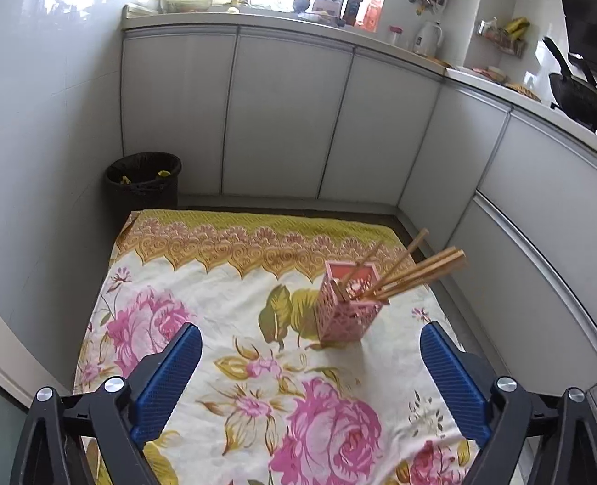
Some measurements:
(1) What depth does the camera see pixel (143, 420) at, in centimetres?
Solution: Maybe 6.1 centimetres.
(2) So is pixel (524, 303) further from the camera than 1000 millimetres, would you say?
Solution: no
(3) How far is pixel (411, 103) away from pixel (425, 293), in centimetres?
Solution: 82.8 centimetres
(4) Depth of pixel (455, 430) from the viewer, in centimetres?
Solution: Pixel (455, 430) sits about 29.9 centimetres away.
